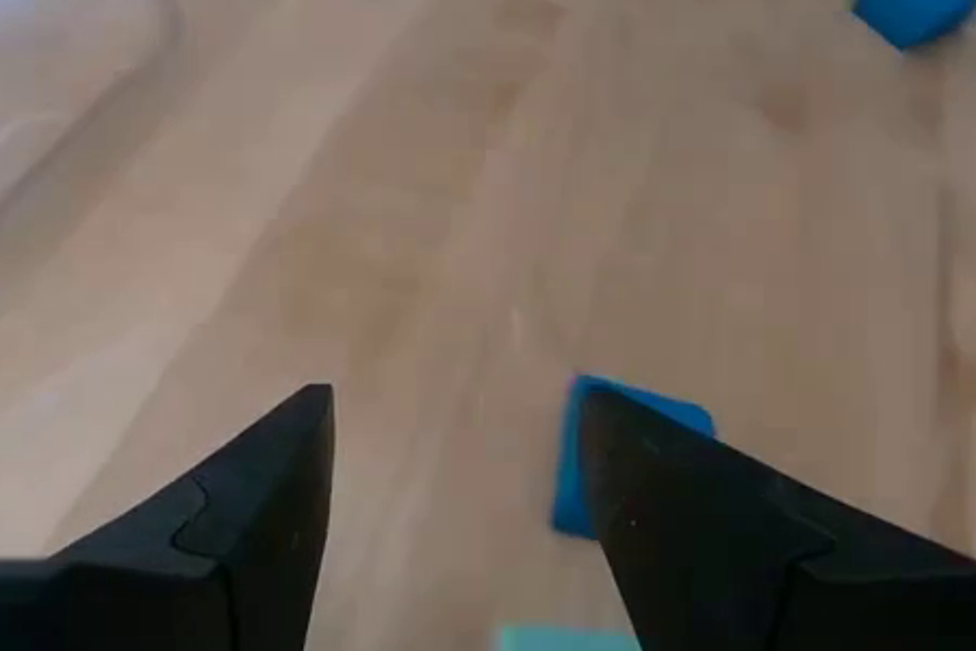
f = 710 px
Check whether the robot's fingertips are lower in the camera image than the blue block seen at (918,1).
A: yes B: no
A: yes
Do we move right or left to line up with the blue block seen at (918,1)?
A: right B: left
A: right
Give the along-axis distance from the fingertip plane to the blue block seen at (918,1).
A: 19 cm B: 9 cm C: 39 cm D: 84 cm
A: 19 cm
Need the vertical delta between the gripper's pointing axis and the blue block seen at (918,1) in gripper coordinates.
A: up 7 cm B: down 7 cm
A: up 7 cm
